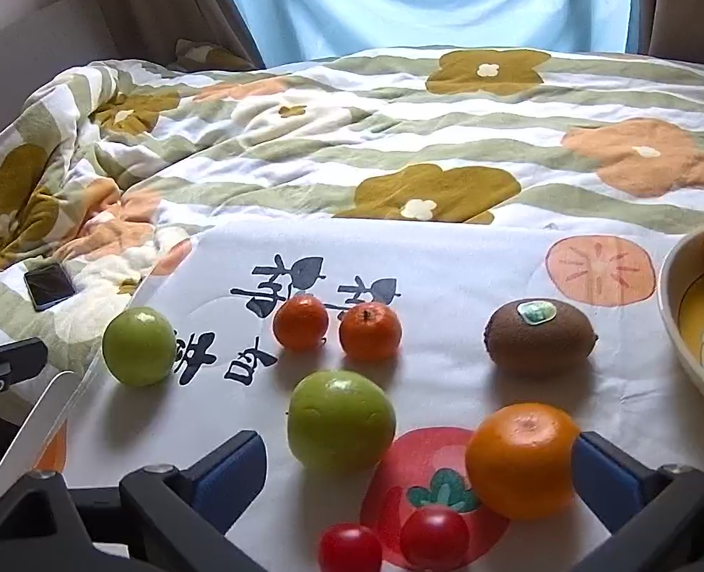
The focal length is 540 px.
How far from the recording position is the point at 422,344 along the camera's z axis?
1.111ft

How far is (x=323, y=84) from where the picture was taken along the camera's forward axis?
1211mm

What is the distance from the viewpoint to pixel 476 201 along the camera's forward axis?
2.510 feet

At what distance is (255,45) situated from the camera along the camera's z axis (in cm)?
166.8

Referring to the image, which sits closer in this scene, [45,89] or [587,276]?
[587,276]

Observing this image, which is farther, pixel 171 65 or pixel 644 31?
pixel 171 65

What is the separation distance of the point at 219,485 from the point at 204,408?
23.3 cm

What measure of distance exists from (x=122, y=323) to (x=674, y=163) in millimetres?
843

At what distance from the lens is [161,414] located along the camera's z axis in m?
0.331

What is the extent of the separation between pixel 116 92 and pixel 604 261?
4.365ft

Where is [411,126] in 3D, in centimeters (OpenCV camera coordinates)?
(11.2, -31.1, 101.6)

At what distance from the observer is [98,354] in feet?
1.196

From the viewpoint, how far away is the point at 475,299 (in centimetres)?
36.0

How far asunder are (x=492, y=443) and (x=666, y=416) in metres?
0.116

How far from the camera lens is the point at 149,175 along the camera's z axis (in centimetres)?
107.0

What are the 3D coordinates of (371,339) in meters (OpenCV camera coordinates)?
(0.011, 0.031, 0.321)

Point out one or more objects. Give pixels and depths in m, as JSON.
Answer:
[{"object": "phone", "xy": [49, 284], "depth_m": 0.835}, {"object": "larger green apple", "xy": [341, 420], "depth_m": 0.253}, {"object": "flowered quilt", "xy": [482, 128], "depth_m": 0.943}, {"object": "cream bowl", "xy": [670, 308], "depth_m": 0.272}, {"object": "kiwi", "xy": [540, 337], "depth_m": 0.282}, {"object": "printed white cloth", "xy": [468, 272], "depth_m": 0.382}]

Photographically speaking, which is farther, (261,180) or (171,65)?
(171,65)
